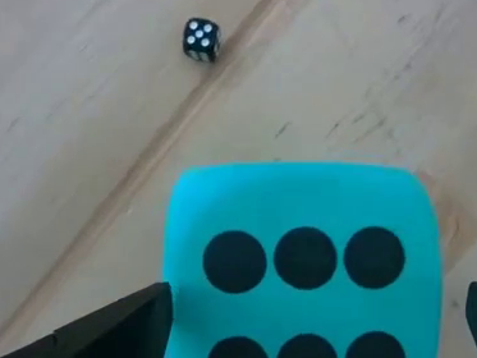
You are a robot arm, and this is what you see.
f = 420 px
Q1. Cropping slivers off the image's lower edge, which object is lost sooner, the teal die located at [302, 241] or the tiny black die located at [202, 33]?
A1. the teal die

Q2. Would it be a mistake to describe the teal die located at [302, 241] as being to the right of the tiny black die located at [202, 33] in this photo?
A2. no

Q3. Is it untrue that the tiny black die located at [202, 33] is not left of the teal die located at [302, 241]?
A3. yes

